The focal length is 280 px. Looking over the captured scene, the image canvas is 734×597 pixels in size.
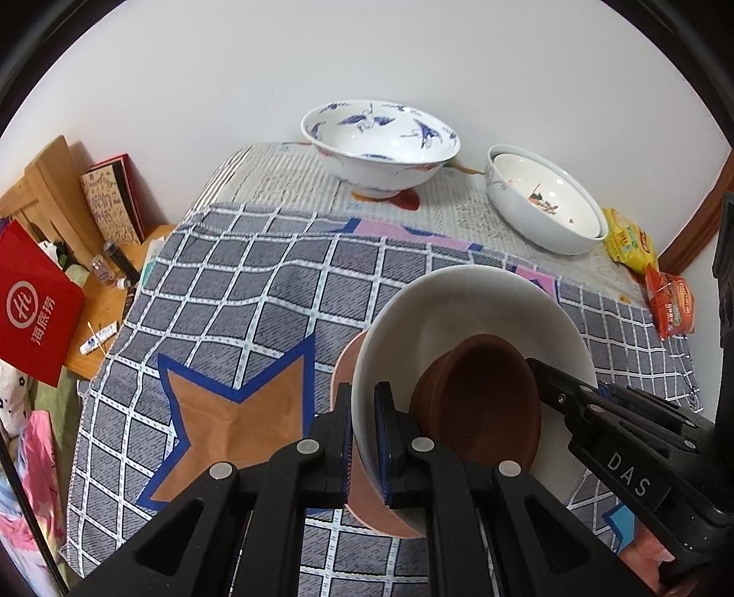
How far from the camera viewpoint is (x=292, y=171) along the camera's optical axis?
13.00 inches

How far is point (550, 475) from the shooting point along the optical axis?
0.10m

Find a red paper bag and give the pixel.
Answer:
(32, 298)

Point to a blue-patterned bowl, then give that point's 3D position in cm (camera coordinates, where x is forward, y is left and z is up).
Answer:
(380, 142), at (33.7, -2.5, 24.6)

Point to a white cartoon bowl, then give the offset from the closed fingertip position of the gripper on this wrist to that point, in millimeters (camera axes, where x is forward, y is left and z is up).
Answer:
(545,202), offset (216, -287, 218)

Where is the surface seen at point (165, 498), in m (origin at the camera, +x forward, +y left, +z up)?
(0.136, 0.143, -0.130)

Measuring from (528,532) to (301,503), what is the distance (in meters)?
0.06

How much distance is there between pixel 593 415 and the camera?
78 millimetres

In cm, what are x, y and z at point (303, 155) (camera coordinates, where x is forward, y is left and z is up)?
(35.3, 8.5, 23.7)

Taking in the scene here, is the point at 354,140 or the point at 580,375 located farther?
the point at 354,140

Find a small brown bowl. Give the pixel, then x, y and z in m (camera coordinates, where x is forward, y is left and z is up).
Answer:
(482, 395), at (0.123, -0.057, -0.036)

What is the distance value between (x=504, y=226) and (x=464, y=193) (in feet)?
0.24

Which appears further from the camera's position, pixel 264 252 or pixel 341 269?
pixel 264 252

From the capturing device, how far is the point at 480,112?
0.30m

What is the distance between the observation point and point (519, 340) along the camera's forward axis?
0.454 feet

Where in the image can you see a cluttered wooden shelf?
(50, 192)

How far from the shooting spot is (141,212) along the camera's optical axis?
1.579 ft

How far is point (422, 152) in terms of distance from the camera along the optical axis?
0.32m

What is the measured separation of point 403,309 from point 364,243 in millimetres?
149

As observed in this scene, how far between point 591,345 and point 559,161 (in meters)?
0.31

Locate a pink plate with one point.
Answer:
(343,368)

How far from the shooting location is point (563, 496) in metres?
0.09
